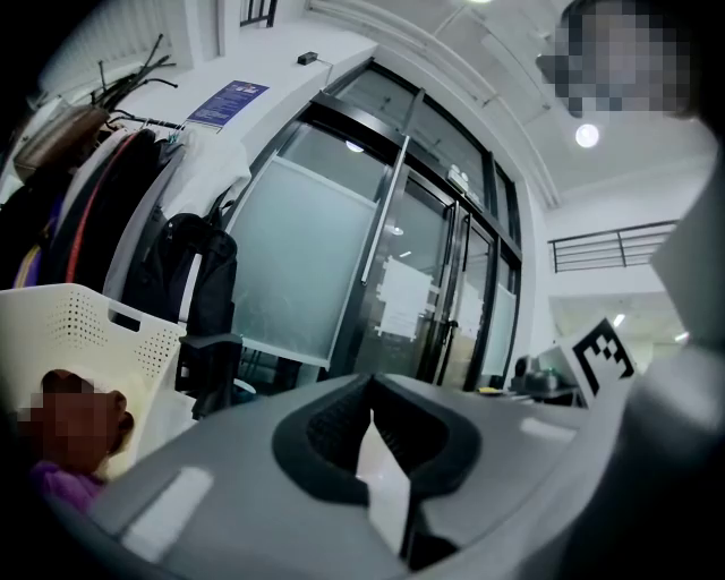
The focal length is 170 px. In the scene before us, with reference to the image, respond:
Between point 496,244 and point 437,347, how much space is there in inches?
65.69

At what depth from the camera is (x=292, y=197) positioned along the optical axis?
101.8 centimetres

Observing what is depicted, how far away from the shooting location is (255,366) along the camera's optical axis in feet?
4.62

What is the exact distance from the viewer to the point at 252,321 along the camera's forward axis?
35.43 inches

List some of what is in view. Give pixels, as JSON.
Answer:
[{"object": "purple towel", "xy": [54, 482]}, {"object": "rack", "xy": [152, 120]}]

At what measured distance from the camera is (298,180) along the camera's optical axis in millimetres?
1033

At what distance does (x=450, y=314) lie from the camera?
147.9 cm

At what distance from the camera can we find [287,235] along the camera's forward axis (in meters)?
1.00

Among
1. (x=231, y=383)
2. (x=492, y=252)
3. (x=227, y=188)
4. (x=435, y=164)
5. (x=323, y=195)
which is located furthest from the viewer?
(x=492, y=252)

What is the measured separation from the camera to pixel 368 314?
3.818 feet

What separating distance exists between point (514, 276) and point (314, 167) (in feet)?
10.72

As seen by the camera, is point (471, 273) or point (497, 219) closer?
point (471, 273)

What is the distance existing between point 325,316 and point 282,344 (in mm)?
326

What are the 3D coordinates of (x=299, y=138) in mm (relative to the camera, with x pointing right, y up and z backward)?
(-548, 1221, -1059)

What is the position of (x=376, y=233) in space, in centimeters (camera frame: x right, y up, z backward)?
(6.3, 38.1, -113.2)

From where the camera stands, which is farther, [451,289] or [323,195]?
[451,289]

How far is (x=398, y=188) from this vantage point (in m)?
1.30

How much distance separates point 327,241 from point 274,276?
1.358 feet
